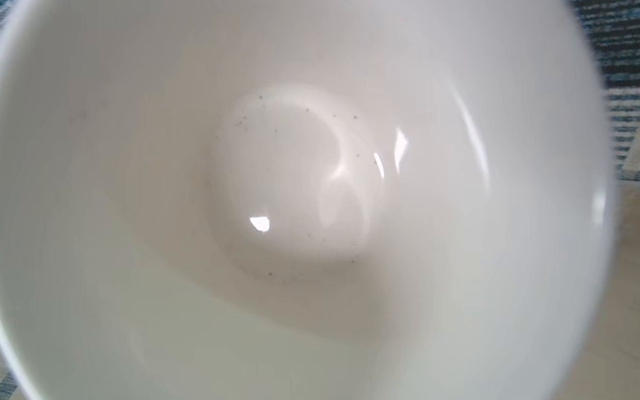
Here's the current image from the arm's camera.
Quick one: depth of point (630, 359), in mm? That's 335 mm.
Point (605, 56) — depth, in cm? 36.9 cm from the camera.
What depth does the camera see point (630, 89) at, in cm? I'd estimate 38.3 cm.
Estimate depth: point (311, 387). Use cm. Maybe 7.1 cm.
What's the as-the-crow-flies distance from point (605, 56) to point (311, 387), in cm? Best guess: 44.4 cm.
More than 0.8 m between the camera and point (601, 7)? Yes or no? No.
